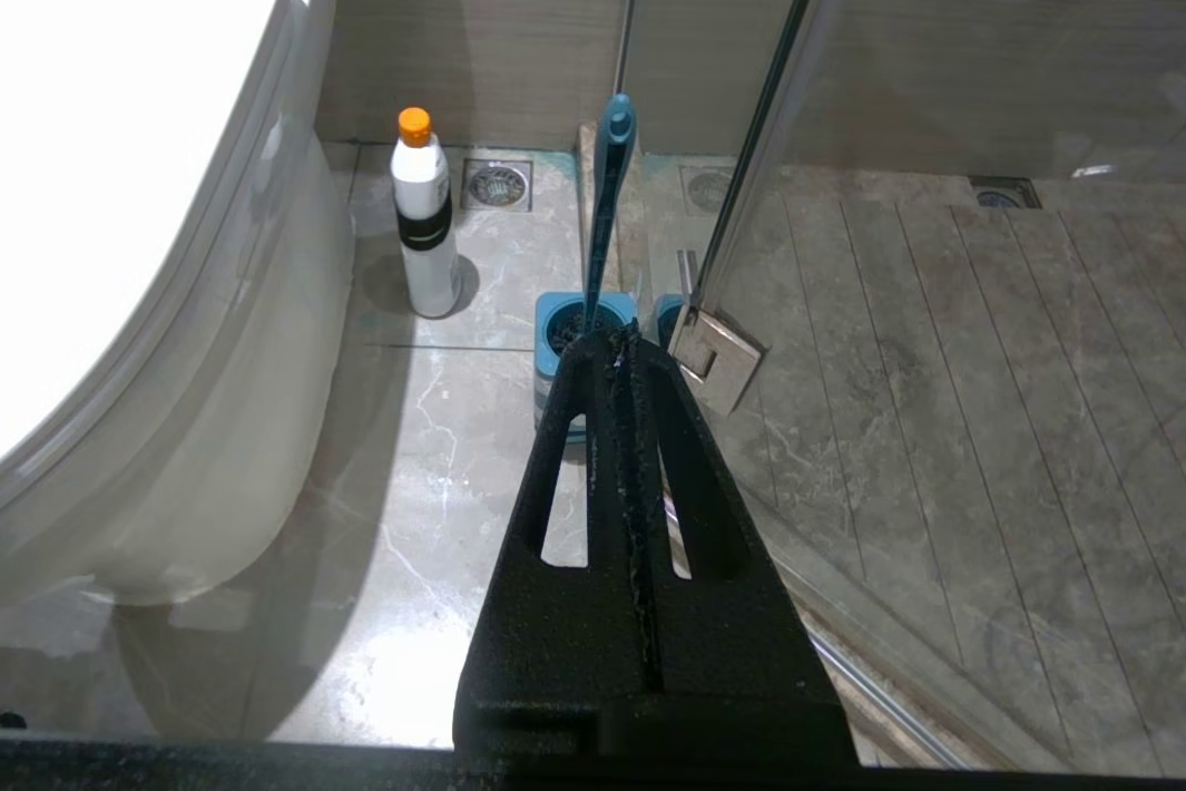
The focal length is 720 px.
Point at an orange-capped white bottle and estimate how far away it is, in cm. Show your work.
Location: (423, 217)
Edge pixels: (395, 215), (453, 209)
Size in pixels = sqrt((453 - 395)^2 + (215 - 209)^2) = 58 px
Real size: about 5.8 cm
Distance = focal length * real size / size in pixels = 720 * 5.8 / 58 = 72.0 cm
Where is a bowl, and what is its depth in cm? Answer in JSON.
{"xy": [52, 269], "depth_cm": 38.9}
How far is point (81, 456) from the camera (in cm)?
35.1
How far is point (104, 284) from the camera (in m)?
0.378
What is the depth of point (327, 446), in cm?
75.7
